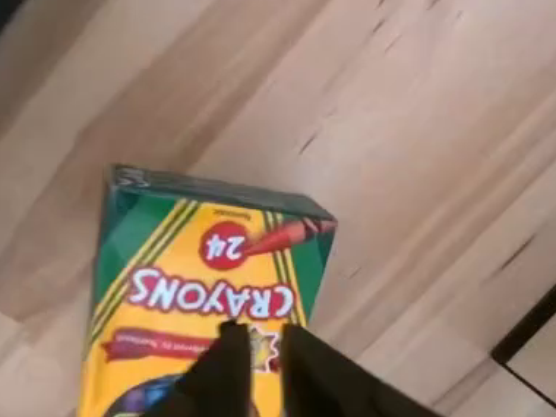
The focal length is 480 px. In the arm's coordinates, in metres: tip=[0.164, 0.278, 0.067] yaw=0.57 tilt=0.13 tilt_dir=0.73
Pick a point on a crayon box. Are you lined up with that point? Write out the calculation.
Crayon box: at (212, 246)
Where the gripper would land: (238, 277)
Error right in the image ≈ -0.007 m
Error up in the image ≈ 0.011 m
Image right, in the arm's axes = (cos(yaw), sin(yaw)) = (cos(0.57), sin(0.57)) = (0.842, 0.540)
Image up, in the arm's axes = (-sin(yaw), cos(yaw)) = (-0.540, 0.842)
Move = error right · image right + error up · image up = -0.007 · (0.842, 0.540) + 0.011 · (-0.540, 0.842) = (-0.012, 0.005) m
Goal = tip + move = (0.164, 0.278) + (-0.012, 0.005) = (0.152, 0.283) m
Distance to move = √((-0.012)² + 0.005²) = 0.013 m
Lined up (within 0.02 m)? 0.013 < 0.02, so yes
